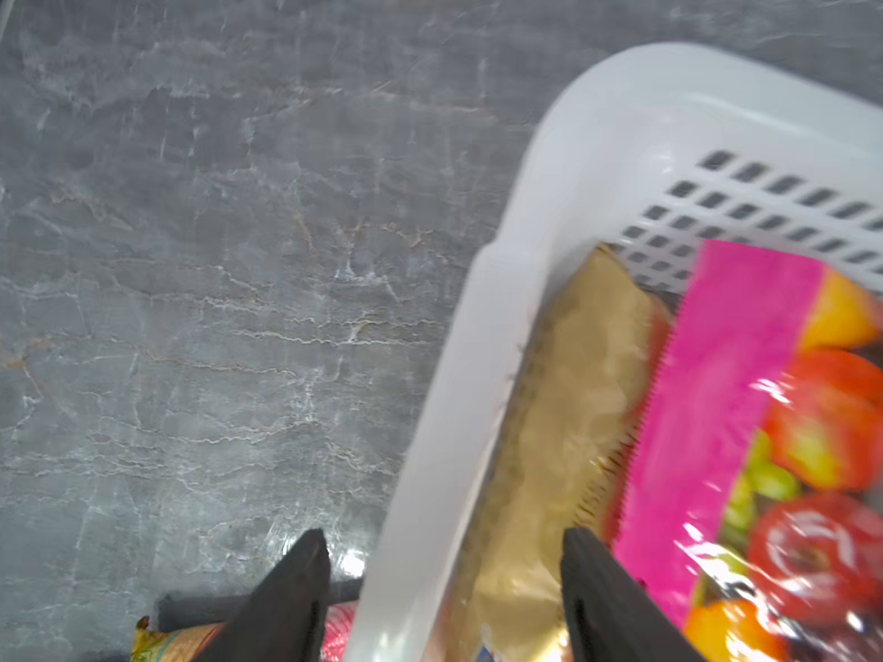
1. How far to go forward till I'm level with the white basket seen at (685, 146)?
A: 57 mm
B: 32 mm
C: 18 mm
A
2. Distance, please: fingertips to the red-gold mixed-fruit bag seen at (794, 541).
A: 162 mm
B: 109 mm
B
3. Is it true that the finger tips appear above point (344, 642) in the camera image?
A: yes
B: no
A
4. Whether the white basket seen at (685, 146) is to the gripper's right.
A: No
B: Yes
B
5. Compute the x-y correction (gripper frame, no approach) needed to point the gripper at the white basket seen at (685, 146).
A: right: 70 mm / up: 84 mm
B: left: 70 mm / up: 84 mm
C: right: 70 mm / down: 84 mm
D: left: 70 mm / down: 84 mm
A
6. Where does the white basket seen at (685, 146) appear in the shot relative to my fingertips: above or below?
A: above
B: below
A
